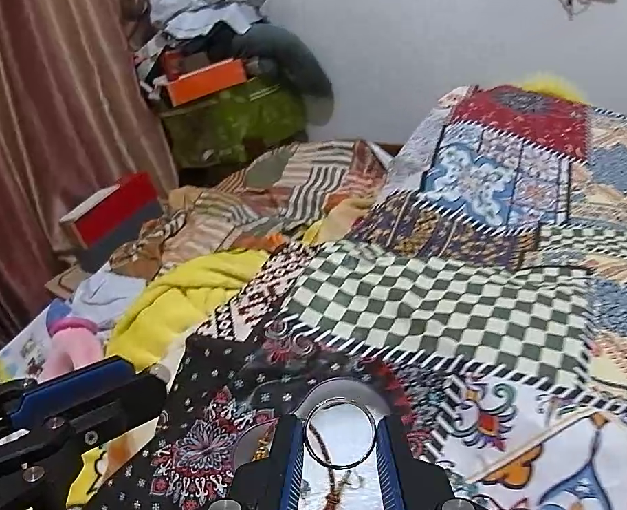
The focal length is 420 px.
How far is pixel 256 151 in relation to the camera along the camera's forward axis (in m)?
1.297

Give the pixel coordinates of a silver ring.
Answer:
(340, 436)

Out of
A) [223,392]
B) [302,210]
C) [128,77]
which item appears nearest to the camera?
[223,392]

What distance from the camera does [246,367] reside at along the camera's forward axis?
0.306 metres

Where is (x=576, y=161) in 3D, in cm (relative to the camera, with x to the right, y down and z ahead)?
(41.4, -16.7, 57.9)

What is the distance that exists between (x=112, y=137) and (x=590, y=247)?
175.1 centimetres

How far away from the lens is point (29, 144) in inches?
55.43

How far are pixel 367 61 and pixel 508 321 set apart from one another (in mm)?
1504

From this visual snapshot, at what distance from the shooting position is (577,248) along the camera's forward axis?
1.349 feet

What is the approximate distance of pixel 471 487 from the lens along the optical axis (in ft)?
0.686

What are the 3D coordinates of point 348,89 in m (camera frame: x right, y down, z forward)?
(0.138, -0.693, 1.669)

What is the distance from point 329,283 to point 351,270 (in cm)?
2.9

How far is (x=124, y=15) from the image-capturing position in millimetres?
1666

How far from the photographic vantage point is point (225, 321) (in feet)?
1.254

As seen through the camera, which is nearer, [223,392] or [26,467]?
[26,467]

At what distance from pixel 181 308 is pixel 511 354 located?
1.227 feet

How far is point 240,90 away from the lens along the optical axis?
1502 millimetres

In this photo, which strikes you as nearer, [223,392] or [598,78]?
[223,392]
